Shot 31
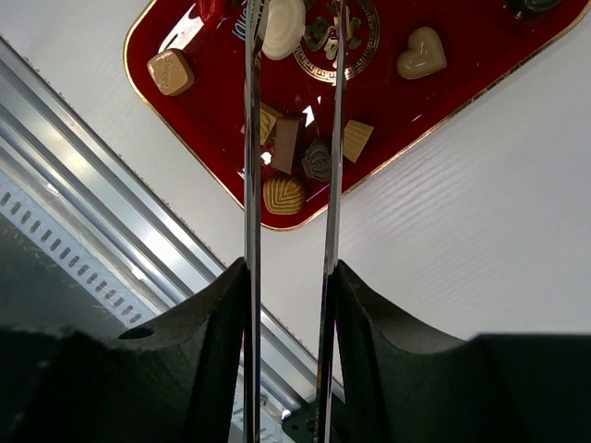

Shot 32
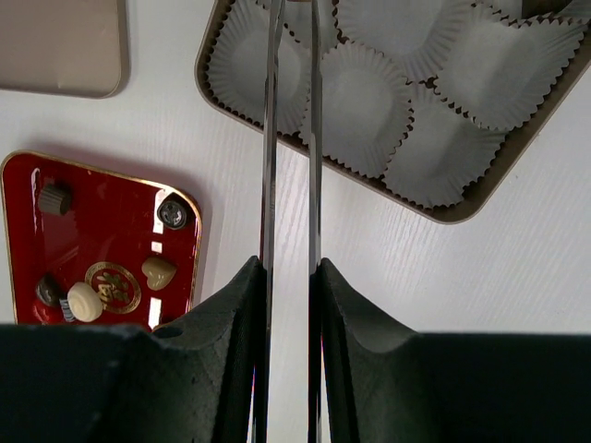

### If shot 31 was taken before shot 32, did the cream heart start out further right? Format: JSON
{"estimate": "yes"}

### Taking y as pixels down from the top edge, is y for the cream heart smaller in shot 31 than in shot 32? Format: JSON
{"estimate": "yes"}

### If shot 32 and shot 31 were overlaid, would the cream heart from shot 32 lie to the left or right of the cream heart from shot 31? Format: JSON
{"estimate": "left"}

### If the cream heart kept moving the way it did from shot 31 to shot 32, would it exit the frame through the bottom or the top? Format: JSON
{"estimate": "the bottom"}

